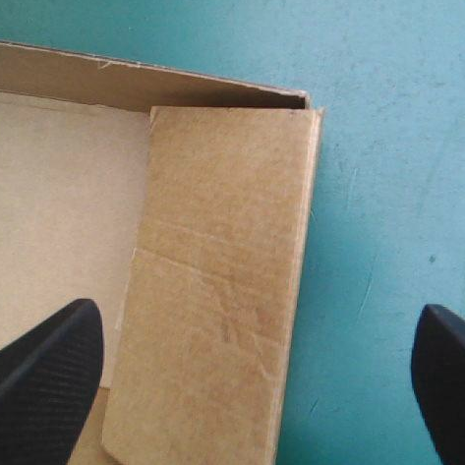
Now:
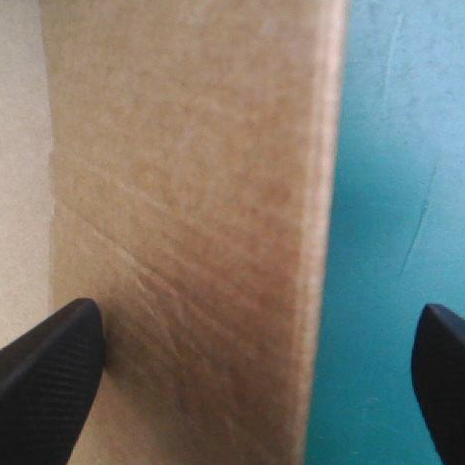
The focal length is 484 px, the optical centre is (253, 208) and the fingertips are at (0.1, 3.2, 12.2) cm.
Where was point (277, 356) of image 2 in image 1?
[282, 294]
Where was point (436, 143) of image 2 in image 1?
[376, 239]
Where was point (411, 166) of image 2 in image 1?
[362, 252]
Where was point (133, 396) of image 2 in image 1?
[190, 346]
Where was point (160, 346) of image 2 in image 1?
[213, 312]
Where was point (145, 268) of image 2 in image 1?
[208, 274]
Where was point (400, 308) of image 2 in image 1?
[355, 343]
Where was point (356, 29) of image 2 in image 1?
[331, 174]
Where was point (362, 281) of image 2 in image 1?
[331, 324]
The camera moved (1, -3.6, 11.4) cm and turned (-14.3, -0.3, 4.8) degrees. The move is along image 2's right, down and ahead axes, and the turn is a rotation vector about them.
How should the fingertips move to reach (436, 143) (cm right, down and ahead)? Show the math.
Same point in image 1: (376, 239)
Lens distortion: small
Corrected for the turn = (376, 239) rotated by (14.3, 0.3, -4.8) degrees = (378, 106)
Shift in x = 378 - 436 = -58 px
Pixels from centre = 378 - 253 = 125 px
Depth = (focal length × move right - pixels from centre × move ahead) / shift = (484 × 1 - 125 × 11.4) / (-58) = (484 - 1425) / (-58) = -941 / (-58) = 16.2 cm
Right of the camera = (x - centre x) × depth / focal length = (436 - 253) × 16.2 / 484 = 6.1 cm
Down from the camera = (y - centre y) × depth / focal length = (143 - 208) × 16.2 / 484 = -2.2 cm
Offset = (right, down, depth) - fingertips = (6.1, -2.2, 16.2) - (0.1, 3.2, 12.2) = (6.0, -5.4, 4.0) cm
Would the fingertips close on that exact spot? no
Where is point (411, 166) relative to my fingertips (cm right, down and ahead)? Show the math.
Same point in image 1: (362, 252)
Lens distortion: small
Corrected for the turn = (362, 252) rotated by (14.3, 0.3, -4.8) degrees = (364, 121)
Shift in x = 364 - 411 = -47 px
Pixels from centre = 364 - 253 = 111 px
Depth = (focal length × move right - pixels from centre × move ahead) / shift = (484 × 1 - 111 × 11.4) / (-47) = (484 - 1265.4) / (-47) = -781.4 / (-47) = 16.6 cm
Right of the camera = (x - centre x) × depth / focal length = (411 - 253) × 16.6 / 484 = 5.4 cm
Down from the camera = (y - centre y) × depth / focal length = (166 - 208) × 16.6 / 484 = -1.4 cm
Offset = (right, down, depth) - fingertips = (5.4, -1.4, 16.6) - (0.1, 3.2, 12.2) = (5.3, -4.6, 4.4) cm
Would the fingertips close on that exact spot? no
